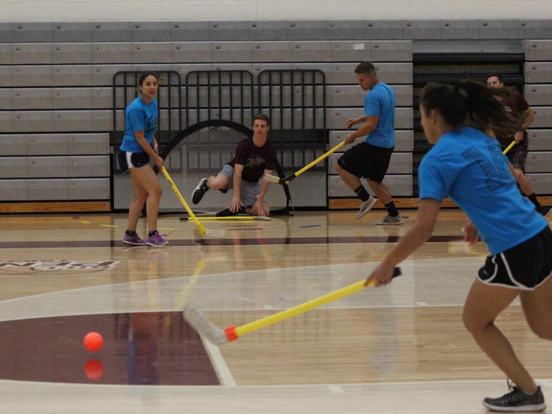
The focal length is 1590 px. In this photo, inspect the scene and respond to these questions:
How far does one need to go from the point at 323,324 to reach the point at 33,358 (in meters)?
1.73

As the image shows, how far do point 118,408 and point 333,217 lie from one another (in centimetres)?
1441

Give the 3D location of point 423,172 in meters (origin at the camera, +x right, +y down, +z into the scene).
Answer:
(0.46, -0.11, 4.99)

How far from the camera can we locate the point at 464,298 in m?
8.91

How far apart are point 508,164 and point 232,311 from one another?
3.12 meters

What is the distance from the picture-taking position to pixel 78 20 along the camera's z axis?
20953 millimetres

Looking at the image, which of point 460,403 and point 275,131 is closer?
point 460,403

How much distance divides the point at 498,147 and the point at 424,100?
0.29m

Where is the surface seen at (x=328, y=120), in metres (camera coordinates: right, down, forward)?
(0.70, -1.16, 21.20)

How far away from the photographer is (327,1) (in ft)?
69.5

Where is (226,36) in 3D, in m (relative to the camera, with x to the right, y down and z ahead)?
(-0.65, -2.25, 21.04)

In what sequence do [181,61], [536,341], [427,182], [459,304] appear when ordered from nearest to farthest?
[427,182] < [536,341] < [459,304] < [181,61]

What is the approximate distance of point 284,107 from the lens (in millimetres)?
21094

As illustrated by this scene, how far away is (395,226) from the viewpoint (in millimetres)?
17095

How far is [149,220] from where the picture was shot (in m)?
13.8

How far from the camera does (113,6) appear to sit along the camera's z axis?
21.0 meters

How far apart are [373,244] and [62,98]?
8106 millimetres

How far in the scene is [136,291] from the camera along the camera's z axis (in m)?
9.44

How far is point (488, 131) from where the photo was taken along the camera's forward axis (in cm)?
595

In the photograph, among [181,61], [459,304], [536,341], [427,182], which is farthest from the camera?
[181,61]

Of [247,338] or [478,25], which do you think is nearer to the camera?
[247,338]

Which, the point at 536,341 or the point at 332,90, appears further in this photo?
the point at 332,90

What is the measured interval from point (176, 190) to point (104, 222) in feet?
12.9
